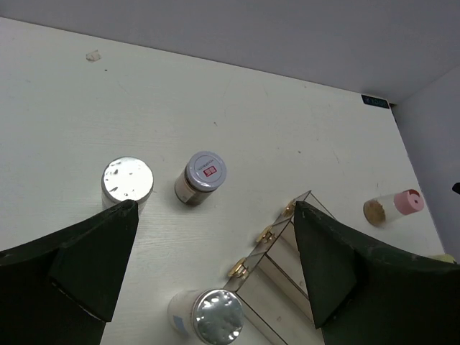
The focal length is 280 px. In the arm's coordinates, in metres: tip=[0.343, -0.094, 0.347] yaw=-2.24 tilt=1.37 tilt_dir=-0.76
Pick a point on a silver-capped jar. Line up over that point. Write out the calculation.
Silver-capped jar: at (126, 180)
Going straight down, the gripper lands at: (134, 277)
Gap right in the image ~ -0.040 m
Gap up in the image ~ 0.091 m
Image right, in the arm's axes = (cos(yaw), sin(yaw)) = (cos(-2.24), sin(-2.24)) = (-0.620, -0.784)
Image up, in the arm's axes = (-sin(yaw), cos(yaw)) = (0.784, -0.620)
Move = gap right * image right + gap up * image up = -0.040 * (-0.620, -0.784) + 0.091 * (0.784, -0.620) = (0.096, -0.025) m
Target = tip + move = (0.343, -0.094) + (0.096, -0.025) = (0.439, -0.119) m
Distance to move = sqrt(0.096**2 + (-0.025)**2) = 0.099 m
Already lined up (within 0.02 m)? 0.099 >= 0.02, so no
